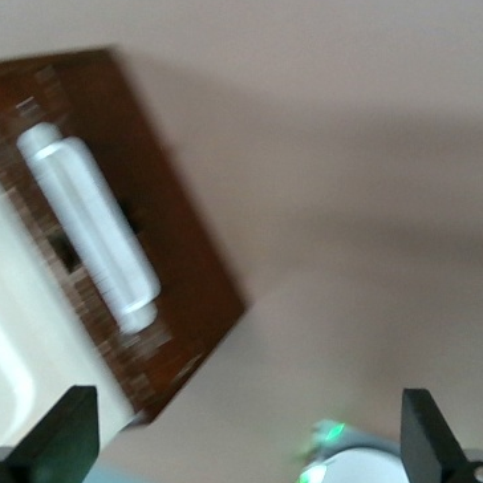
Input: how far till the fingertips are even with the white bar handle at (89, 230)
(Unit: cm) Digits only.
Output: 30.5
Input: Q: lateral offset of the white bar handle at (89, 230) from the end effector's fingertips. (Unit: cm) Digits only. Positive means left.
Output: 16.4
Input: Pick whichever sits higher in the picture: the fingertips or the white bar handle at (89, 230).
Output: the white bar handle at (89, 230)
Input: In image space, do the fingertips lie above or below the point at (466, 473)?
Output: above
